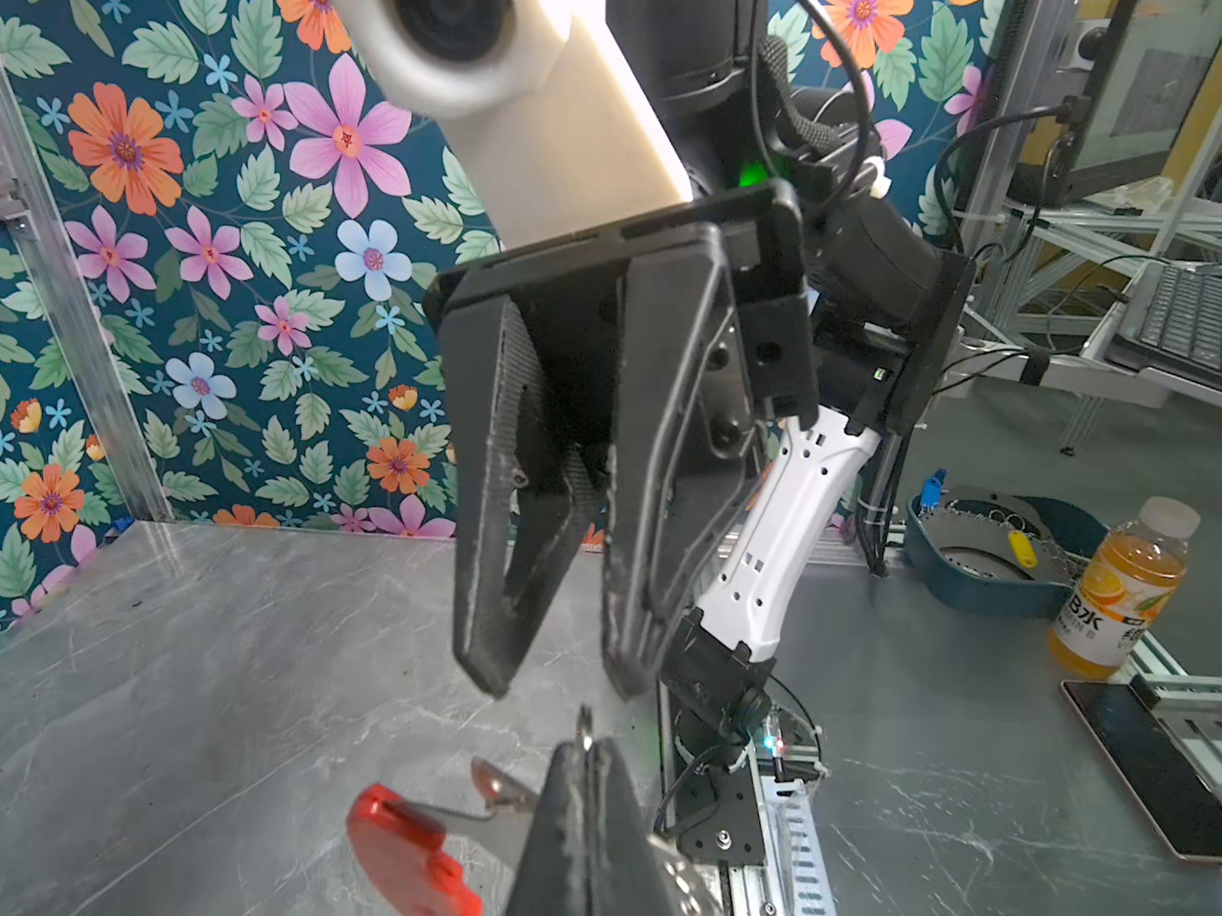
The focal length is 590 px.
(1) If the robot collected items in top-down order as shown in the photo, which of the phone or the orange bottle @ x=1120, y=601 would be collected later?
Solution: the phone
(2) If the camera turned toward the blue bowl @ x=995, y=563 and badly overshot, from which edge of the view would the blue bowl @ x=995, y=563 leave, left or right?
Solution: left
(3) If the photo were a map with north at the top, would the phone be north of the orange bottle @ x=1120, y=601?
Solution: no
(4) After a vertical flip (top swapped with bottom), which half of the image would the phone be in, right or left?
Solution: right
